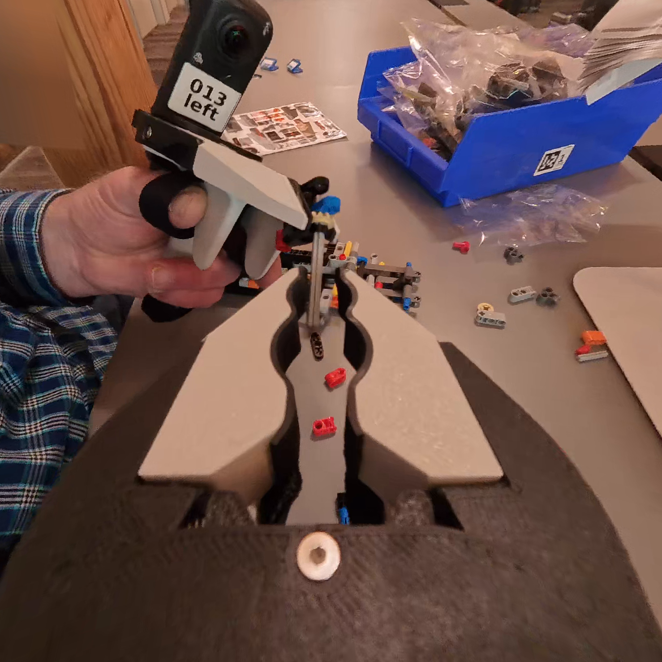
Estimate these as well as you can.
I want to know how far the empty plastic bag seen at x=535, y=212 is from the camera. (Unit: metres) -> That's 0.369 metres.
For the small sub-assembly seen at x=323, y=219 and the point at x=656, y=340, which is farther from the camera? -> That would be the point at x=656, y=340.
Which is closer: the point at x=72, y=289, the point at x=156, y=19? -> Closer: the point at x=72, y=289
